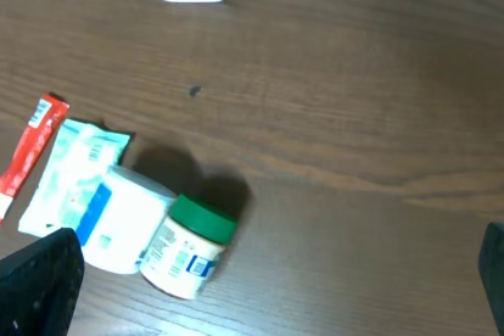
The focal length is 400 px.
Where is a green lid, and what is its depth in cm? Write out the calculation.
Pixel: (200, 217)
Opposite edges: (172, 204), (233, 235)
Span in the image = sqrt((233 - 172)^2 + (235 - 204)^2) = 68 px
True span ≈ 6.6 cm
Depth = focal length * true span / span in the image = 400 * 6.6 / 68 = 38.8 cm
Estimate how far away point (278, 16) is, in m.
0.485
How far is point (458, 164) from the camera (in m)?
0.425
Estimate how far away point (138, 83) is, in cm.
48.1
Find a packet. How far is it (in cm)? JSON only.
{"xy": [89, 146], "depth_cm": 44.3}
